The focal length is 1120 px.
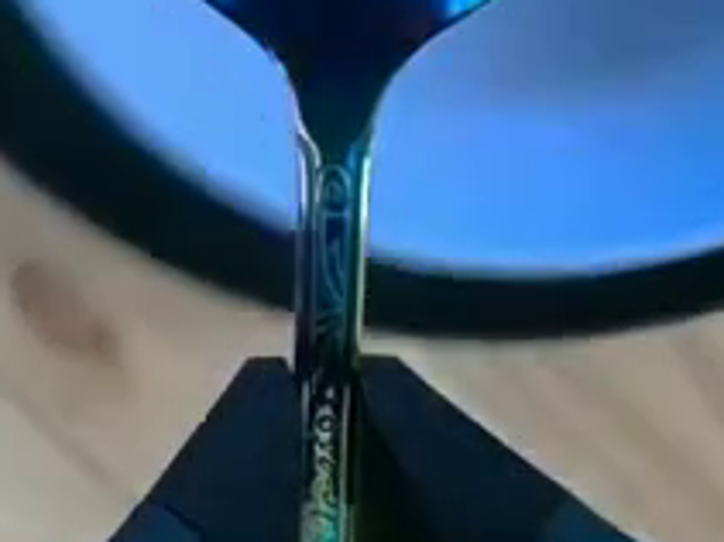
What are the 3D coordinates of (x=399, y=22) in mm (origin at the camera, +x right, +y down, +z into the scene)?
(3, -22, 96)

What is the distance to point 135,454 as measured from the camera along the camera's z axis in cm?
28.6

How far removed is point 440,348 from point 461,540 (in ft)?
0.64

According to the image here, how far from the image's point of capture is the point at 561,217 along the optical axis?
237mm

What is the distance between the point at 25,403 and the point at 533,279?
131 mm

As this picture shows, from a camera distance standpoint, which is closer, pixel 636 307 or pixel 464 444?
pixel 464 444

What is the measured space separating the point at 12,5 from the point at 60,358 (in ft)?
0.30

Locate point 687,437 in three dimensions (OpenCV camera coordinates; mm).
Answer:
(75, 38, 273)

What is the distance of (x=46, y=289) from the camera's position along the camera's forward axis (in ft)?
0.86

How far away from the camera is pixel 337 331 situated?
0.10m

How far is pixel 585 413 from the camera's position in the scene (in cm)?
27.2

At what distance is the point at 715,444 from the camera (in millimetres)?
274

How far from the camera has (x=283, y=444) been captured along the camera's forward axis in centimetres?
8.6

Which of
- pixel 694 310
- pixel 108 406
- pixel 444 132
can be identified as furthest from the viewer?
pixel 108 406

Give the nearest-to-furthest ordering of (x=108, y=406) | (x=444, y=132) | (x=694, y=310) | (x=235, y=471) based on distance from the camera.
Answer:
(x=235, y=471), (x=444, y=132), (x=694, y=310), (x=108, y=406)

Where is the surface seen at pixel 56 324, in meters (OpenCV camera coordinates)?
(-0.075, 0.013, 0.268)

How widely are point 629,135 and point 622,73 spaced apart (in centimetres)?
1.3

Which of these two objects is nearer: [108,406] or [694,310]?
[694,310]

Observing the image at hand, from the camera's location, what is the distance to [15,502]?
297 mm

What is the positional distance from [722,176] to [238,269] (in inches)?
4.08

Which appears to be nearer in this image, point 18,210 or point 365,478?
point 365,478

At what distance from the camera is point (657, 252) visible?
23.9cm
